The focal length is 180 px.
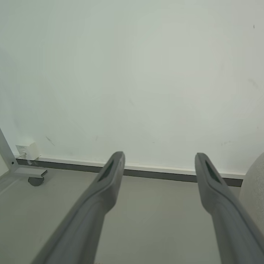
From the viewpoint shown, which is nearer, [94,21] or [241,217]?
[241,217]

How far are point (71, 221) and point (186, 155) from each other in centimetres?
70.3

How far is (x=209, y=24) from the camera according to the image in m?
0.513

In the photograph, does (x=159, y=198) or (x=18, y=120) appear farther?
(x=18, y=120)

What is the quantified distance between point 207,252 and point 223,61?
1.944ft

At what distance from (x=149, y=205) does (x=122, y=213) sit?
0.109 m

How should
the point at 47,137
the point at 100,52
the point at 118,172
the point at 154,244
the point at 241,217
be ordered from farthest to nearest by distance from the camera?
the point at 47,137
the point at 100,52
the point at 154,244
the point at 118,172
the point at 241,217

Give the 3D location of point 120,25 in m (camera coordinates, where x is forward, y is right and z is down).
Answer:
(0.613, -0.035, -0.341)

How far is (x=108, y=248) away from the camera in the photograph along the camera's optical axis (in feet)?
1.873

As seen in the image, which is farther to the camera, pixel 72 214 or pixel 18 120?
pixel 18 120

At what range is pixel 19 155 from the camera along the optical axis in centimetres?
103.4

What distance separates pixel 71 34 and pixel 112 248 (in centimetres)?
74.1

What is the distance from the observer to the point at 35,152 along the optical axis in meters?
1.016

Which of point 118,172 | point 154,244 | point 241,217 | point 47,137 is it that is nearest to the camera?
point 241,217

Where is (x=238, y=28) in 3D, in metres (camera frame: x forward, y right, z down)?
(0.487, 0.303, -0.298)

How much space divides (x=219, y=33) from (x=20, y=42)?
73.5 centimetres

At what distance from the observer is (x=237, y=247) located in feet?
0.173

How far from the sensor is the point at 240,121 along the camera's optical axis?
1.921 feet

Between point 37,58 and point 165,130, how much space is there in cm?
57.7

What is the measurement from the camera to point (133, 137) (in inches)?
30.74

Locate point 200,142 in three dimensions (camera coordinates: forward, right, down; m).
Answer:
(0.675, 0.269, 0.038)

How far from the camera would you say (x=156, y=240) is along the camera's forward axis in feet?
1.838

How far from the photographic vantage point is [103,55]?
2.222ft
